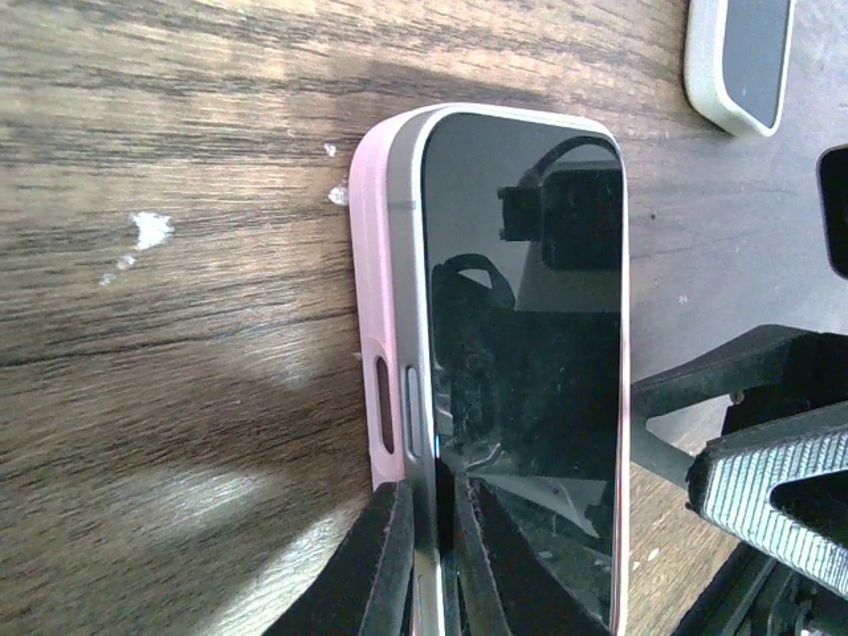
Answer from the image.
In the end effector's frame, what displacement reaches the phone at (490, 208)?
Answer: 0.01 m to the right; 0.05 m up; 0.02 m forward
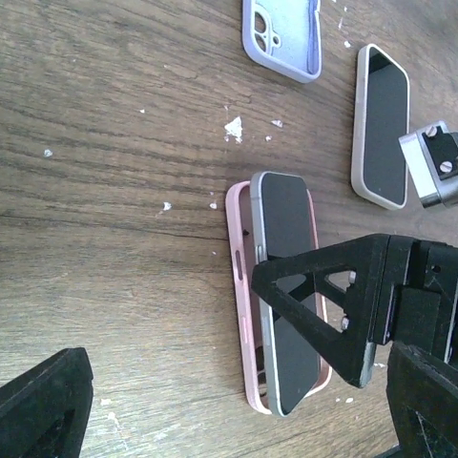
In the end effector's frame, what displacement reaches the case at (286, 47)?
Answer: 0.04 m to the right; 0.08 m up; 0.26 m forward
